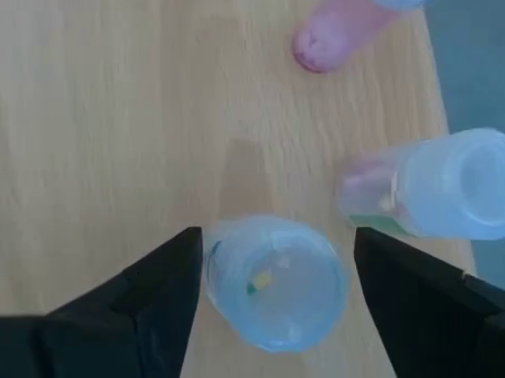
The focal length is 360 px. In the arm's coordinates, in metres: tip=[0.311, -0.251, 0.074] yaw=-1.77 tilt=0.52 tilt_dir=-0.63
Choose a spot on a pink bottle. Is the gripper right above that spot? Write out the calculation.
Pink bottle: pixel (350, 17)
Going straight down, the gripper lands at: (276, 250)
Gap right in the picture: about 0.026 m
Gap up in the picture: about 0.078 m
Picture right, in the arm's axes = (cos(yaw), sin(yaw)) = (cos(-1.77), sin(-1.77)) = (-0.198, -0.980)
Picture up, in the arm's axes = (-sin(yaw), cos(yaw)) = (0.980, -0.198)
Move = gap right * picture right + gap up * picture up = 0.026 * (-0.198, -0.980) + 0.078 * (0.980, -0.198) = (0.071, -0.041) m
Target = tip + move = (0.311, -0.251) + (0.071, -0.041) = (0.382, -0.292) m
Distance to move = sqrt(0.071^2 + (-0.041)^2) = 0.082 m
Lined up (within 0.02 m)? 0.082 >= 0.02, so no
